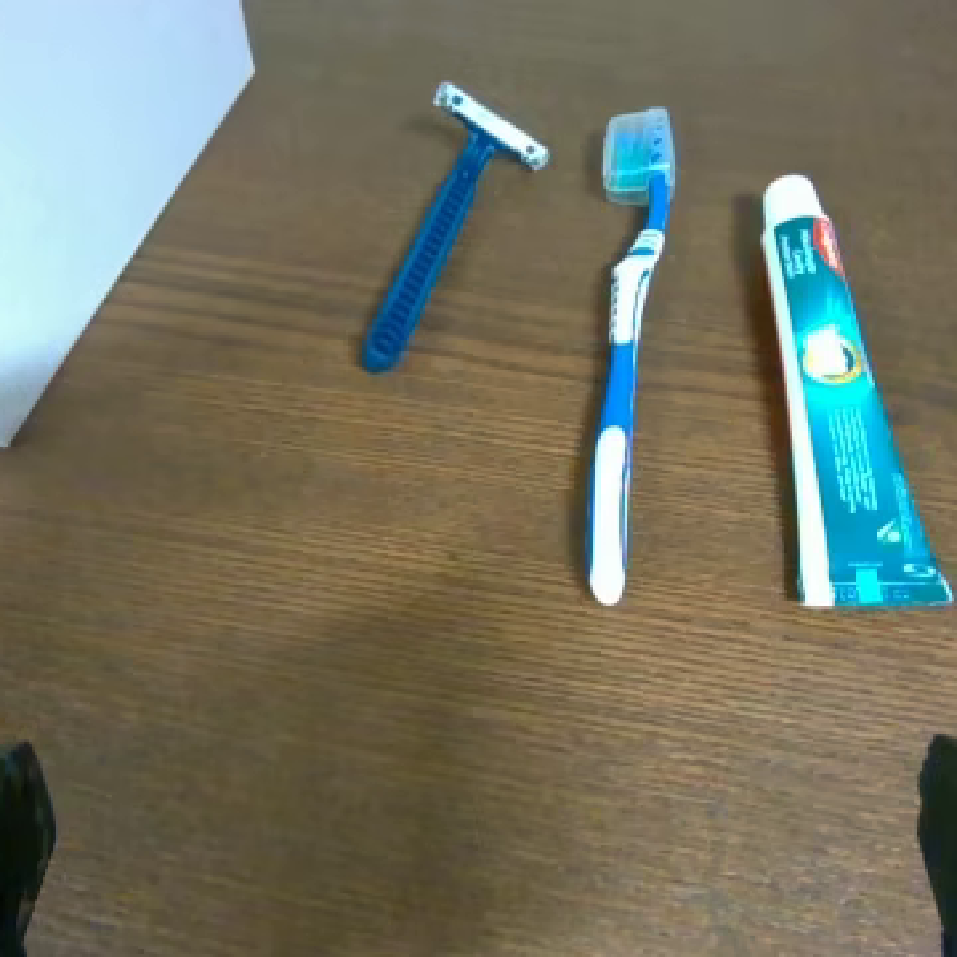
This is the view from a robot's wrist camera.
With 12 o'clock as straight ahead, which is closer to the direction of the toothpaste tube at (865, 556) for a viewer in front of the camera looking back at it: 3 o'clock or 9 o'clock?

9 o'clock

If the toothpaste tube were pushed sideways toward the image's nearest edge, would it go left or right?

right

